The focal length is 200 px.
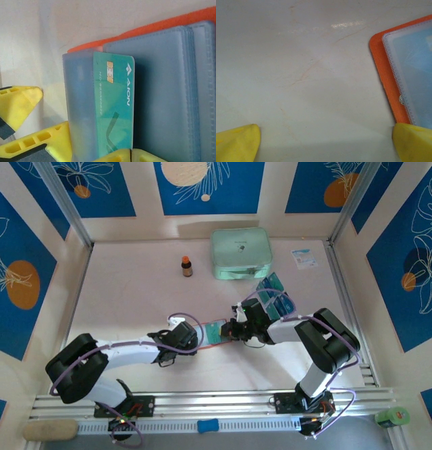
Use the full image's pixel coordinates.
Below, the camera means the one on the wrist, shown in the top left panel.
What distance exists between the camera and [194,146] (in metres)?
0.07

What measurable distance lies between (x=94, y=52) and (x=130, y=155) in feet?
0.20

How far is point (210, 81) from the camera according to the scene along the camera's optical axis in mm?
64

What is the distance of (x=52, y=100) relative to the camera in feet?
0.79

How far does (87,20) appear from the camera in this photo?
15.0cm

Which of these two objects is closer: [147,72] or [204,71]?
[204,71]

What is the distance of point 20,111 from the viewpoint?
0.858ft

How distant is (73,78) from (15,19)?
269 millimetres

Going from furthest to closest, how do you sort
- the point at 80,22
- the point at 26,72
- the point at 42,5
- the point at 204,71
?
the point at 26,72 > the point at 42,5 > the point at 80,22 > the point at 204,71

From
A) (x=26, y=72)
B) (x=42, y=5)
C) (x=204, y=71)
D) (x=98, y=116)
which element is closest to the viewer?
(x=204, y=71)

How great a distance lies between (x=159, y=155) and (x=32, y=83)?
26.5 centimetres

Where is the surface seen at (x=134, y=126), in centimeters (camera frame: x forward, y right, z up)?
(10.0, 1.4, -2.4)

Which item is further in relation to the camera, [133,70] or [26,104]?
[26,104]

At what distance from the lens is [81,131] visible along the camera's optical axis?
0.490ft

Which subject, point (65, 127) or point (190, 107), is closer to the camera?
point (190, 107)

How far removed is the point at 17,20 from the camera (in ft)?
1.15

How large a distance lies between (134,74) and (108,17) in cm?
5.2

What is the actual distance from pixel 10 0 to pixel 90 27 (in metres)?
0.30

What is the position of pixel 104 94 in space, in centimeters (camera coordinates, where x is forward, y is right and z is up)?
(11.0, -0.1, -0.7)

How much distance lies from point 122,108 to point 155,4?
0.05 meters

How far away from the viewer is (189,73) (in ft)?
0.23

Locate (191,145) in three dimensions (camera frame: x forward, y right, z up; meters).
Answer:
(0.071, 0.031, -0.024)

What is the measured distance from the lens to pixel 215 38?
63 millimetres
